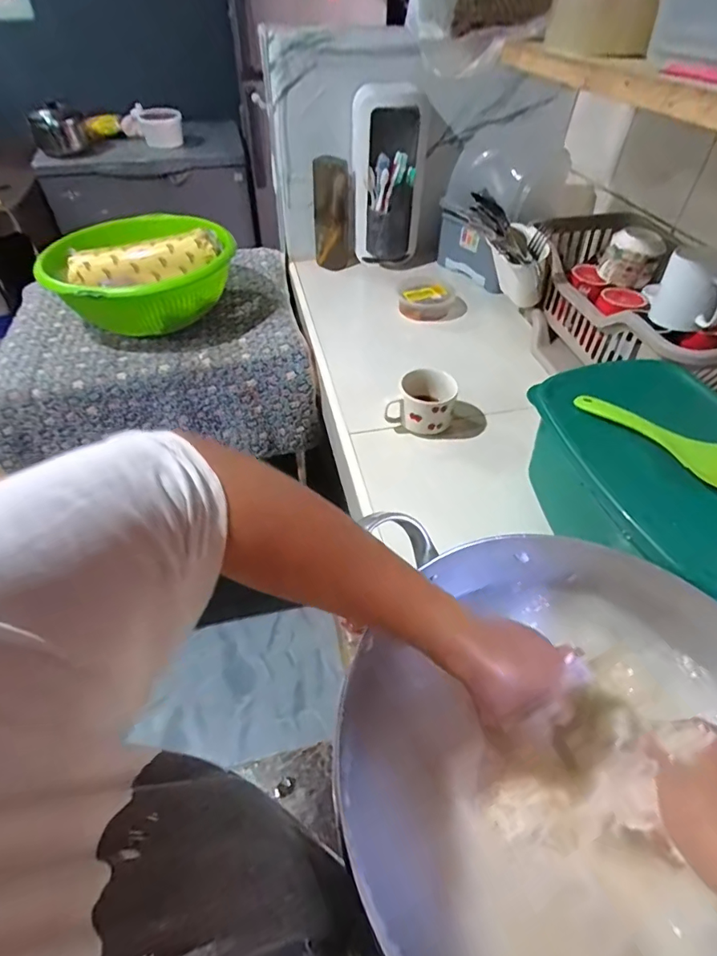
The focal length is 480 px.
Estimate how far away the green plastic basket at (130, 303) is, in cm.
92.1
